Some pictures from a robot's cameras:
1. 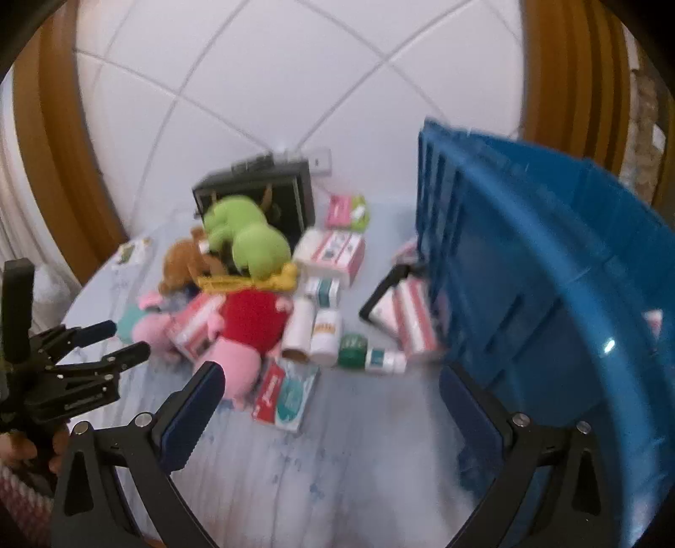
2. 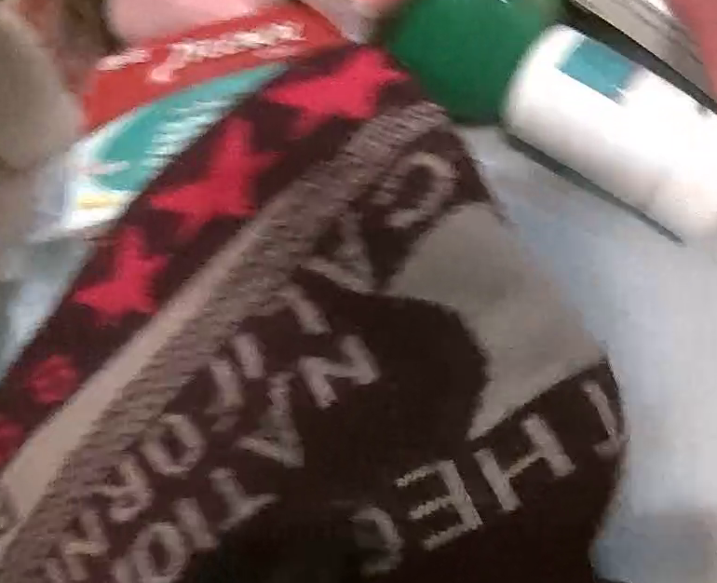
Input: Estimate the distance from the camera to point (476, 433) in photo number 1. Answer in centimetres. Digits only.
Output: 6.9
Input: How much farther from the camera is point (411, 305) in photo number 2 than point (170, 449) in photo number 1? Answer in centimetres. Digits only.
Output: 5.9
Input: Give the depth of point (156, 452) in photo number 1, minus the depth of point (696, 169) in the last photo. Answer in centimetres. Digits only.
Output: -5.9
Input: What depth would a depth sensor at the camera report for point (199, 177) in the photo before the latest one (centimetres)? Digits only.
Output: 57.2
